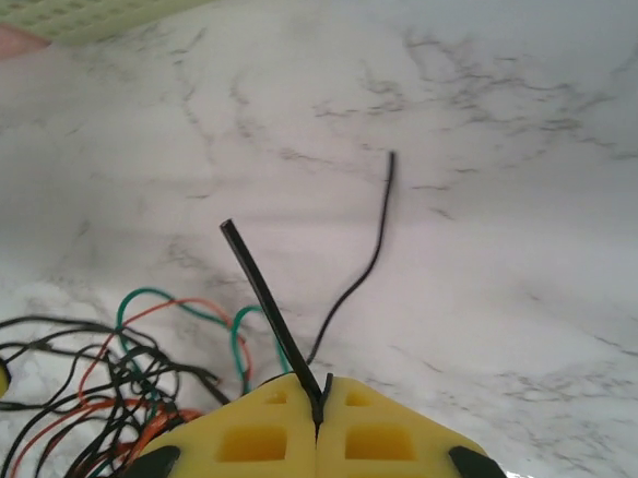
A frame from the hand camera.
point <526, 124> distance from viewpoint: 18.2 cm.
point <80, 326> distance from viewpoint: 30.1 cm.
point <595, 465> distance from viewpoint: 17.1 cm.
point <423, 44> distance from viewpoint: 20.1 cm.
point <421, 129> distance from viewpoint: 20.1 cm.
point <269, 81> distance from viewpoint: 23.6 cm.
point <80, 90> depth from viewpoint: 30.4 cm.
